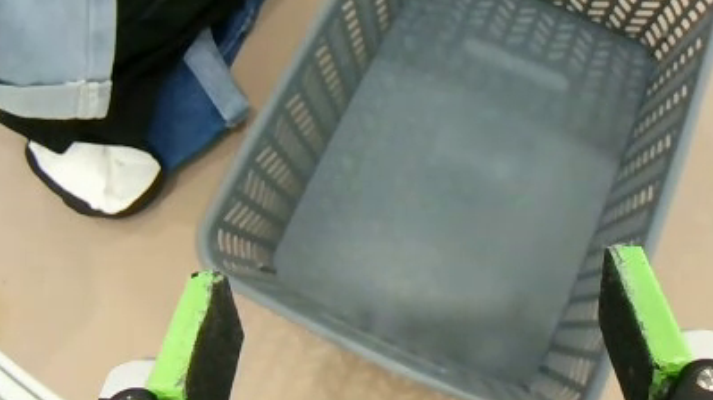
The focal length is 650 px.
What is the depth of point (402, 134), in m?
0.47
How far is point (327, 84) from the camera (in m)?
0.41
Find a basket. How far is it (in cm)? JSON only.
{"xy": [478, 120], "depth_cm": 47.2}
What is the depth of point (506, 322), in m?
0.42
